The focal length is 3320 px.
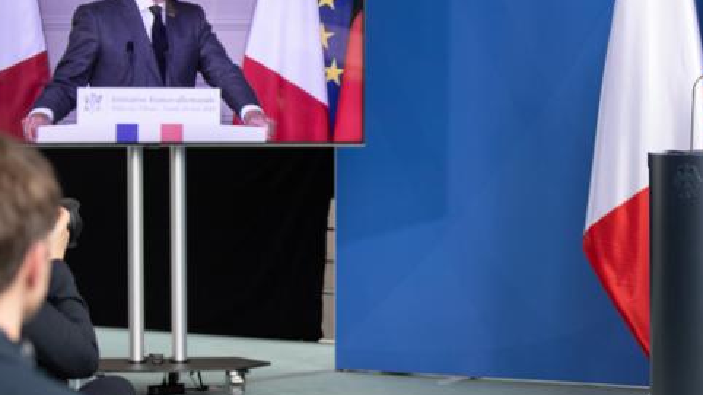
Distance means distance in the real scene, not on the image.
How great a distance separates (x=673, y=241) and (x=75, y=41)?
352 centimetres

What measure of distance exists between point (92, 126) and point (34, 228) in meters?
9.07

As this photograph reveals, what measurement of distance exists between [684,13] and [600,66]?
94cm

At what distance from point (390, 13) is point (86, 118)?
166cm

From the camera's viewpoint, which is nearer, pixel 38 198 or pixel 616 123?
pixel 38 198

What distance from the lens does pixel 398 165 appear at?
42.8 ft

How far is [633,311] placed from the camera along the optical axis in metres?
11.5

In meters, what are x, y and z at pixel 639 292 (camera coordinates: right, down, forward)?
(1.00, 0.33, 11.51)

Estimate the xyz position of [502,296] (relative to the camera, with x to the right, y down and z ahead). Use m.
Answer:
(0.58, 0.38, 12.71)

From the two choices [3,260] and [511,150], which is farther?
[511,150]

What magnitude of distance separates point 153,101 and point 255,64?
0.40m

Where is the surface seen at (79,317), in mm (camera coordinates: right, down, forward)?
(-518, 228, 6344)

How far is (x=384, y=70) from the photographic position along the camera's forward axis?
13005mm

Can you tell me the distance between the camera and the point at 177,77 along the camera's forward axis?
38.8 ft

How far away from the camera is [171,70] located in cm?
1182

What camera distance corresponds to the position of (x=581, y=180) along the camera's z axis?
12350 millimetres

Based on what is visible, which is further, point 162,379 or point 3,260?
point 162,379

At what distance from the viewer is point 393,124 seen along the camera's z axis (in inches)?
513

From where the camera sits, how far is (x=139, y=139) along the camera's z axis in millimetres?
11816

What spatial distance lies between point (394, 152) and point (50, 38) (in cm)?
171

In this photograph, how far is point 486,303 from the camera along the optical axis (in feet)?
41.9
